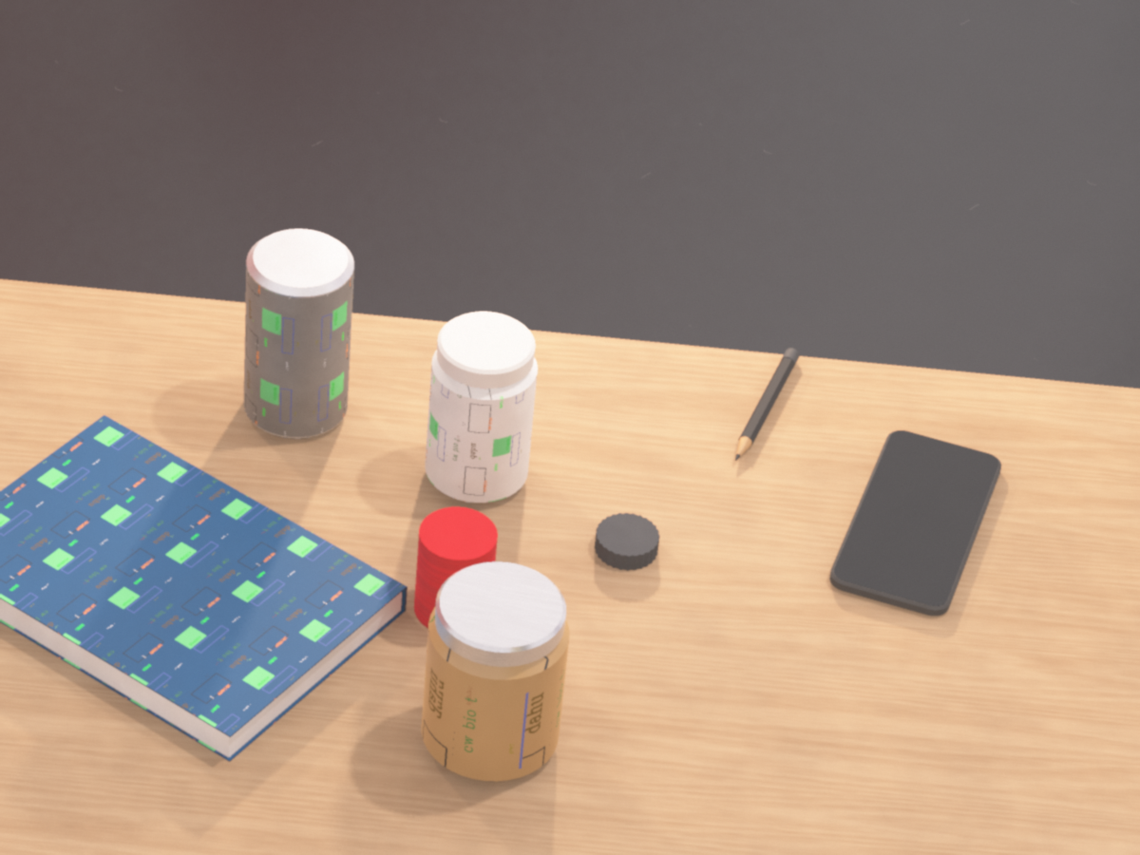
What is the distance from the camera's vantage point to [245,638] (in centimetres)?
204.8

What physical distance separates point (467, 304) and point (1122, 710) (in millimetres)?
1721

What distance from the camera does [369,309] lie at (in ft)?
12.165

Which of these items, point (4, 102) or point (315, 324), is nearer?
point (315, 324)

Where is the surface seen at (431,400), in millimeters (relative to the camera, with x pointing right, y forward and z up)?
(-84, 2152, 17)

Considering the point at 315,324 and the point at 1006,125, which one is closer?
the point at 315,324

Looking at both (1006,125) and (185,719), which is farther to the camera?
(1006,125)

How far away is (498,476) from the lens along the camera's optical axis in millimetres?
2165

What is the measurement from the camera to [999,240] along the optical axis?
152.89 inches

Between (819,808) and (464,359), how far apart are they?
348mm

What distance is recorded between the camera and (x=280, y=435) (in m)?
2.211

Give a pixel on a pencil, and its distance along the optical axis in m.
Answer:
[767,401], 2.266 m

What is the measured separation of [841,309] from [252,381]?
5.407ft

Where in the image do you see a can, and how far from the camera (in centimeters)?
[297,332], 215.6 centimeters

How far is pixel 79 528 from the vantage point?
6.917 ft

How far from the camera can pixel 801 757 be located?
6.688 feet

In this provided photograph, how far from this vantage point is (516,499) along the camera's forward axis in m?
2.190

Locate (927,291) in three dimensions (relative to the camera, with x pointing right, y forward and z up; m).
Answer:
(0.387, 3.805, 0.147)

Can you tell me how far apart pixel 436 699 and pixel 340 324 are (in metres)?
0.295
